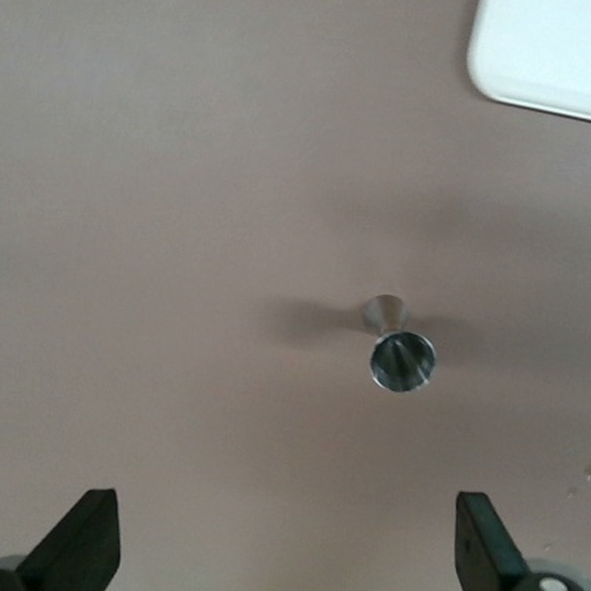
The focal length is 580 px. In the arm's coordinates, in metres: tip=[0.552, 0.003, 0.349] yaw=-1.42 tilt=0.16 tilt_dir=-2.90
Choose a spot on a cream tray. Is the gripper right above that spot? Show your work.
Cream tray: at (556, 65)
Going straight down, the gripper lands at: (305, 279)
Offset right in the image ~ 0.206 m
Offset up in the image ~ 0.174 m
Image right, in the arm's axes = (cos(yaw), sin(yaw)) = (cos(-1.42), sin(-1.42)) = (0.150, -0.989)
Image up, in the arm's axes = (-sin(yaw), cos(yaw)) = (0.989, 0.150)
Move = offset right * image right + offset up * image up = 0.206 * (0.150, -0.989) + 0.174 * (0.989, 0.150) = (0.203, -0.178) m
New position = tip + move = (0.552, 0.003) + (0.203, -0.178) = (0.755, -0.175) m
Distance to move = sqrt(0.203**2 + (-0.178)**2) = 0.270 m
Lined up (within 0.02 m)? 0.270 >= 0.02, so no
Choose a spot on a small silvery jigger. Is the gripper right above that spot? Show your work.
Small silvery jigger: at (400, 350)
Going straight down, the gripper lands at: (305, 279)
Offset right in the image ~ 0.069 m
Offset up in the image ~ -0.030 m
Image right, in the arm's axes = (cos(yaw), sin(yaw)) = (cos(-1.42), sin(-1.42)) = (0.150, -0.989)
Image up, in the arm's axes = (-sin(yaw), cos(yaw)) = (0.989, 0.150)
Move = offset right * image right + offset up * image up = 0.069 * (0.150, -0.989) + (-0.030) * (0.989, 0.150) = (-0.019, -0.073) m
New position = tip + move = (0.552, 0.003) + (-0.019, -0.073) = (0.533, -0.070) m
Distance to move = sqrt((-0.019)**2 + (-0.073)**2) = 0.075 m
Lined up (within 0.02 m)? 0.075 >= 0.02, so no
